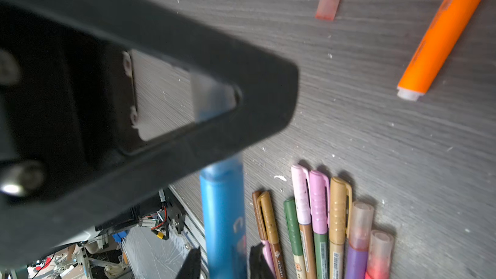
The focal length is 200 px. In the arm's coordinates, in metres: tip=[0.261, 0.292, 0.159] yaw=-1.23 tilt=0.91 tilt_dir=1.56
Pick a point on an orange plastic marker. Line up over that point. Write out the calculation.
Orange plastic marker: at (438, 49)
Where the gripper would land: (341, 183)
Offset right in the image ≈ 0.046 m
Offset up in the image ≈ 0.095 m
Image right, in the arm's axes = (cos(yaw), sin(yaw)) = (cos(-1.23), sin(-1.23)) = (0.334, -0.942)
Image up, in the arm's axes = (-sin(yaw), cos(yaw)) = (0.942, 0.334)
Move = offset right · image right + offset up · image up = 0.046 · (0.334, -0.942) + 0.095 · (0.942, 0.334) = (0.105, -0.012) m
Target = tip + move = (0.261, 0.292) + (0.105, -0.012) = (0.366, 0.280) m
Length of the move = √(0.105² + (-0.012)²) = 0.106 m
Lined up already (within 0.02 m)? 0.106 ≥ 0.02, so no
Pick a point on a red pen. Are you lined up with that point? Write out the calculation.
Red pen: at (382, 240)
Where the gripper would land: (341, 183)
Offset right in the image ≈ 0.033 m
Offset up in the image ≈ -0.034 m
Image right, in the arm's axes = (cos(yaw), sin(yaw)) = (cos(-1.23), sin(-1.23)) = (0.334, -0.942)
Image up, in the arm's axes = (-sin(yaw), cos(yaw)) = (0.942, 0.334)
Move = offset right · image right + offset up · image up = 0.033 · (0.334, -0.942) + (-0.034) · (0.942, 0.334) = (-0.021, -0.042) m
Target = tip + move = (0.261, 0.292) + (-0.021, -0.042) = (0.240, 0.250) m
Length of the move = √((-0.021)² + (-0.042)²) = 0.047 m
Lined up (within 0.02 m)? 0.047 ≥ 0.02, so no
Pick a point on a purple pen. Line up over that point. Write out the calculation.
Purple pen: at (361, 216)
Where the gripper would land: (341, 183)
Offset right in the image ≈ 0.017 m
Offset up in the image ≈ -0.021 m
Image right, in the arm's axes = (cos(yaw), sin(yaw)) = (cos(-1.23), sin(-1.23)) = (0.334, -0.942)
Image up, in the arm's axes = (-sin(yaw), cos(yaw)) = (0.942, 0.334)
Move = offset right · image right + offset up · image up = 0.017 · (0.334, -0.942) + (-0.021) · (0.942, 0.334) = (-0.014, -0.023) m
Target = tip + move = (0.261, 0.292) + (-0.014, -0.023) = (0.247, 0.269) m
Length of the move = √((-0.014)² + (-0.023)²) = 0.027 m
Lined up already (within 0.02 m)? 0.027 ≥ 0.02, so no
